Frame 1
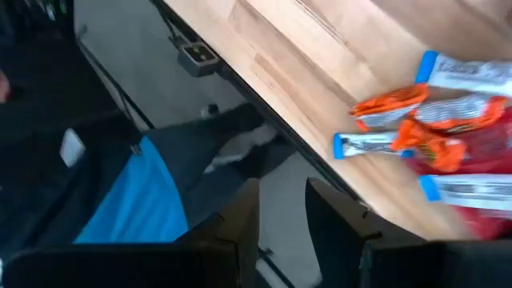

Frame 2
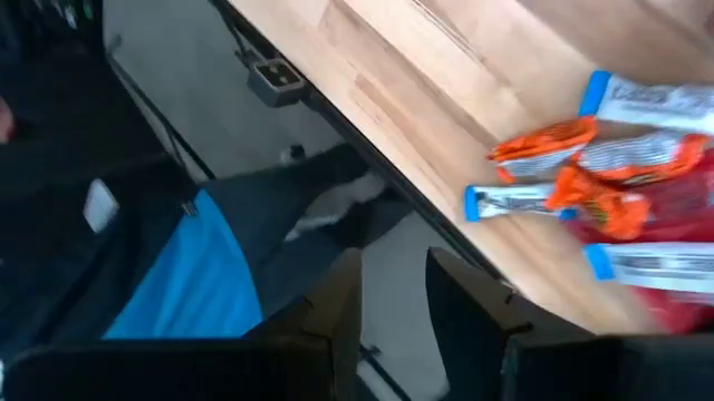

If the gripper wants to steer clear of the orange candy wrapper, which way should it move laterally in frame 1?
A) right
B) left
B) left
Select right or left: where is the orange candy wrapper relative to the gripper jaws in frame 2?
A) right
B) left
A) right
